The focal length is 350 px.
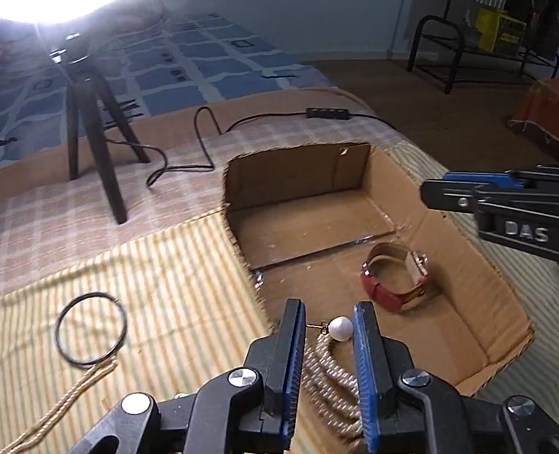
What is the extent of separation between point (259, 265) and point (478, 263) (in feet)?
0.61

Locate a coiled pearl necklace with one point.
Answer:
[330, 386]

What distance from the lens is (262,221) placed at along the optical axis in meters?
0.34

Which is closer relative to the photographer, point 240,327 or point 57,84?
point 240,327

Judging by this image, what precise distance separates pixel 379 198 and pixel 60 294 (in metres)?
0.34

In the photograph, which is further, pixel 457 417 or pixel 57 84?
pixel 57 84

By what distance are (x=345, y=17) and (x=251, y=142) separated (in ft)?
5.35

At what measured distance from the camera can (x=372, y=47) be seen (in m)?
1.85

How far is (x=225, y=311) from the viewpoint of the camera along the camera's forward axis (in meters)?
0.28

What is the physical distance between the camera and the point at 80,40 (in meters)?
0.27

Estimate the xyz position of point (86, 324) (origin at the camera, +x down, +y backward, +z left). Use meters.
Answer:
(0.081, -0.254, 0.166)

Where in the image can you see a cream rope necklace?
(54, 414)

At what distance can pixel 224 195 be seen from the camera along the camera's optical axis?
11.00 inches

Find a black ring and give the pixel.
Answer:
[92, 328]

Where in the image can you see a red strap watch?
[398, 282]

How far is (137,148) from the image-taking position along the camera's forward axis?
0.41 m

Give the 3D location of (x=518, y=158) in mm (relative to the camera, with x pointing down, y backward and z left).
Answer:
(-283, -1163, -968)

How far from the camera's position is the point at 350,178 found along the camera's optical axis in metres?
0.38

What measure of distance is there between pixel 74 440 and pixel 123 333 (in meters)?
0.10

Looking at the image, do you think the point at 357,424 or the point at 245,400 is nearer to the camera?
the point at 245,400

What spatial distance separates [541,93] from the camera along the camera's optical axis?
3.745 feet

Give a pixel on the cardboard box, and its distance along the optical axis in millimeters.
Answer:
[494, 273], 232 millimeters

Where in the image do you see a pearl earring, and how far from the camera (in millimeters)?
(340, 328), 247 millimeters
